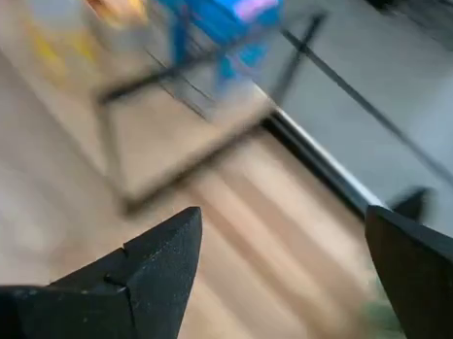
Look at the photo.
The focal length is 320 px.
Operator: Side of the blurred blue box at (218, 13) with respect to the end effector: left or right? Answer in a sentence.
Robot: Aligning the TCP with the blurred blue box at (218, 13) requires a shift to the left.
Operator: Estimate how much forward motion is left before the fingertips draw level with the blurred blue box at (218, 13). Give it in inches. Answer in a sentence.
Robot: In the gripper's forward direction, the gap from the tips to the blurred blue box at (218, 13) measures 6.5 inches.
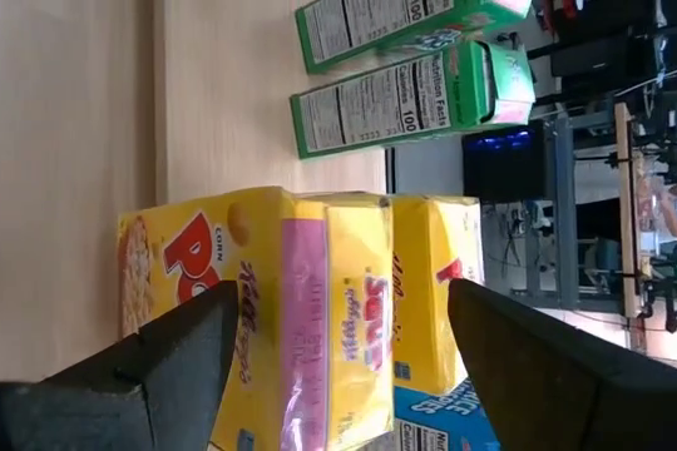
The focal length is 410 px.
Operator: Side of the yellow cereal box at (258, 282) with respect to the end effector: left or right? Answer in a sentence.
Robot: Aligning the TCP with the yellow cereal box at (258, 282) requires a shift to the left.
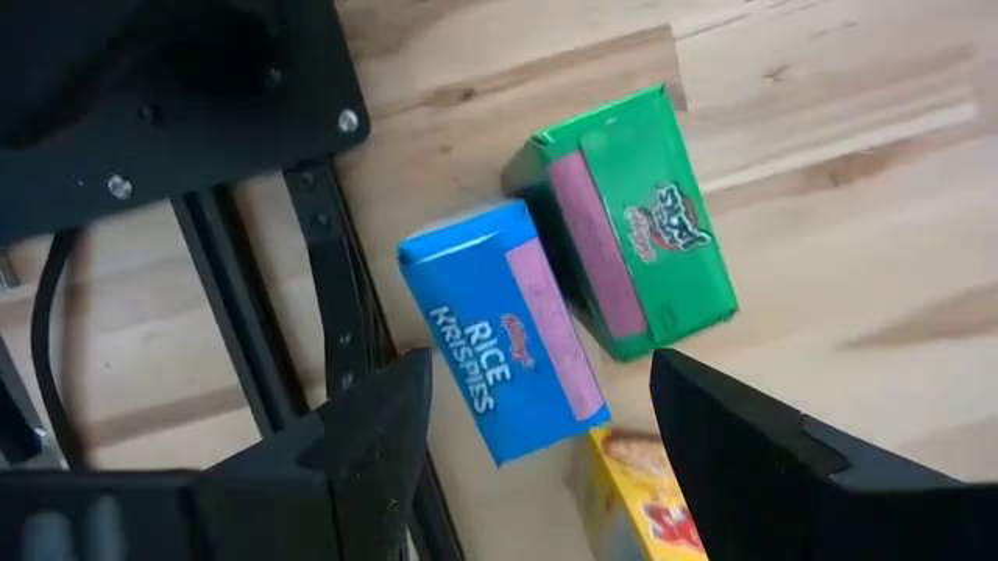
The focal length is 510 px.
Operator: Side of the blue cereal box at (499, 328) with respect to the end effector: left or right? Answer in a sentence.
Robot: Aligning the TCP with the blue cereal box at (499, 328) requires a shift to the left.
